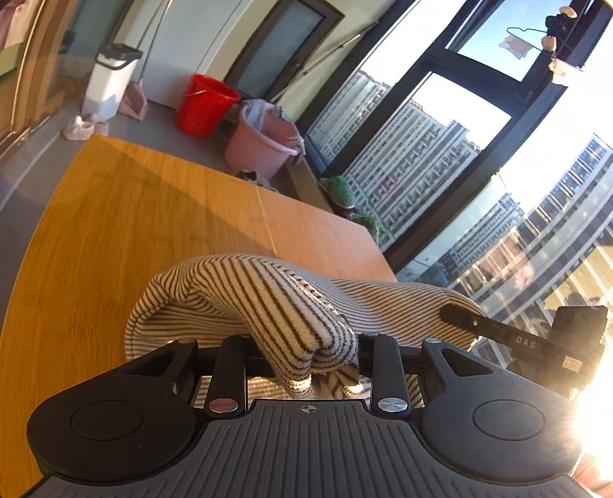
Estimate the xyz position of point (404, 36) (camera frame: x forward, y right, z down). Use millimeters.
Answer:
(1403, 643, -1424)

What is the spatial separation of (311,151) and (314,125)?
0.956 ft

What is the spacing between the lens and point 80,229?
0.634 feet

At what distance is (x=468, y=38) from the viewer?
3.179 feet

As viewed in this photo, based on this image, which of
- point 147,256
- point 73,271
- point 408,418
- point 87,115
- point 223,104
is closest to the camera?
point 408,418

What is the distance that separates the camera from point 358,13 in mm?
1431

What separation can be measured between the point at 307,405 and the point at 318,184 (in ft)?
5.024

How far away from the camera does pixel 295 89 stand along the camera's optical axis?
1792mm

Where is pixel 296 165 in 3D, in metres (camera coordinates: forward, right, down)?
(1.744, -0.063, -0.549)

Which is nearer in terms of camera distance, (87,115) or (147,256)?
(147,256)

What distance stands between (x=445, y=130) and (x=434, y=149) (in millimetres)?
108

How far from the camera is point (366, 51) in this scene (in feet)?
5.264

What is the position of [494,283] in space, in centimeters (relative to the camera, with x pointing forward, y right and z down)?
(84.1, 65.5, 10.7)

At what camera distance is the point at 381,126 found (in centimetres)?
138.5

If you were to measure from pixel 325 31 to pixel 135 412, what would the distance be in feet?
6.966

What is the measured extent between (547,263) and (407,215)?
62.7 centimetres

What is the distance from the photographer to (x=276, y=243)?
1.205 ft

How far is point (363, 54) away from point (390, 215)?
50.24 inches

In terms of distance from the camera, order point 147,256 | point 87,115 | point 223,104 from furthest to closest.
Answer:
point 223,104 > point 87,115 > point 147,256

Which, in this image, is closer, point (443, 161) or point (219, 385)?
point (219, 385)

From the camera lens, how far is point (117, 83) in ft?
3.234

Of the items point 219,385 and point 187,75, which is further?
point 187,75

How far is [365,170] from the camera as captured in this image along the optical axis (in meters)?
1.440
